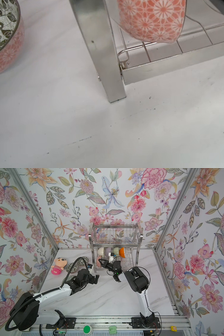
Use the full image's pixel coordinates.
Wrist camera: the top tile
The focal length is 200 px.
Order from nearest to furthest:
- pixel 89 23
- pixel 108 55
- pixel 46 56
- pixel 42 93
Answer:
pixel 89 23, pixel 108 55, pixel 42 93, pixel 46 56

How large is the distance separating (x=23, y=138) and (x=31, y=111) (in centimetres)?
2.7

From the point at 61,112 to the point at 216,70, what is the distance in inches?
7.64

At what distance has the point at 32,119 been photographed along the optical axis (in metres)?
0.250

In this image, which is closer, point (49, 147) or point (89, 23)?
point (89, 23)

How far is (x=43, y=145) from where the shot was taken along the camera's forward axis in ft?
0.776

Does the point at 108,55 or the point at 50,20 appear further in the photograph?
the point at 50,20

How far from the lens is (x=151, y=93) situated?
240mm

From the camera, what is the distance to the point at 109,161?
219 millimetres

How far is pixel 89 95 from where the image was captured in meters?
0.251

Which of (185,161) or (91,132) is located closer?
(185,161)

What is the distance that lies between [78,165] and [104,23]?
146 mm

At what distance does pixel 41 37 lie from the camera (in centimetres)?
29.5

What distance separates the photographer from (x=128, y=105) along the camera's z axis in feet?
0.785

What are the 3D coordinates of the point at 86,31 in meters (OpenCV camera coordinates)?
(-0.015, -0.033, 0.137)

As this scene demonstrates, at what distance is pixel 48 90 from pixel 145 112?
11.7 centimetres

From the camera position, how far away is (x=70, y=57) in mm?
277

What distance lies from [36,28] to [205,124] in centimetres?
25.1

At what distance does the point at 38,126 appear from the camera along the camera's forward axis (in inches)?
9.69

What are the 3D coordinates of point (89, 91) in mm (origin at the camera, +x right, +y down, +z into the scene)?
(-24, 7, 254)

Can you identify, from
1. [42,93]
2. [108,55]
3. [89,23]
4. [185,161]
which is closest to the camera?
[89,23]

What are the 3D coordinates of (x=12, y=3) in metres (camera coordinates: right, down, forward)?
(-0.108, -0.087, 0.255)

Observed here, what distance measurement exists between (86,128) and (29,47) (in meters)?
0.131
